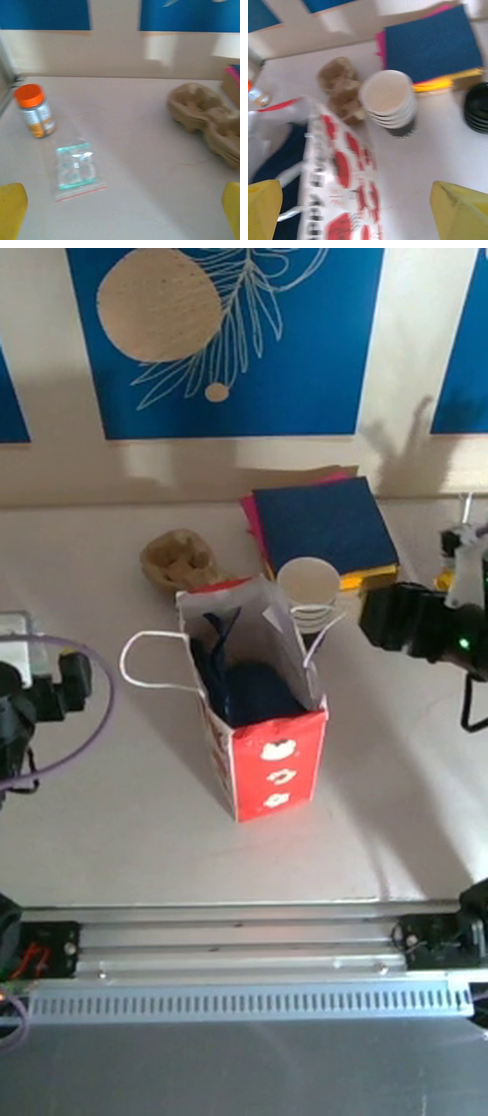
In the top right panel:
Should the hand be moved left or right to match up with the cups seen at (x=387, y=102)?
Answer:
Right.
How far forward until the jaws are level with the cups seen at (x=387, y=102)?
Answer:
Roughly 24.3 cm.
